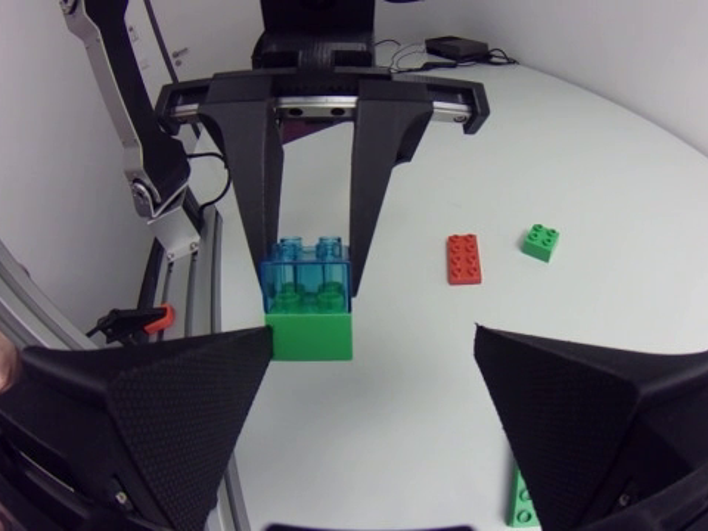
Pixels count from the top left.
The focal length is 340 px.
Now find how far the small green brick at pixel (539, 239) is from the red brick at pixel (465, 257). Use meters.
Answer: 0.082
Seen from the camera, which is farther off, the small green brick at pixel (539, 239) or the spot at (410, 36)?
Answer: spot at (410, 36)
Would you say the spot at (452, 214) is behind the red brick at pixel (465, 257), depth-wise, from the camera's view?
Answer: Yes.
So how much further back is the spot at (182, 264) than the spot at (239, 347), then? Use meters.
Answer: 0.299
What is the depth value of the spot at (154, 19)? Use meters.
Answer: 1.737
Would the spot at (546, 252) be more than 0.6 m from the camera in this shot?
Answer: No.
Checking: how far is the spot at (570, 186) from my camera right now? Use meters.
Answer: 0.379
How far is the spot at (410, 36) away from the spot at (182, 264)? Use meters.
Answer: 1.558
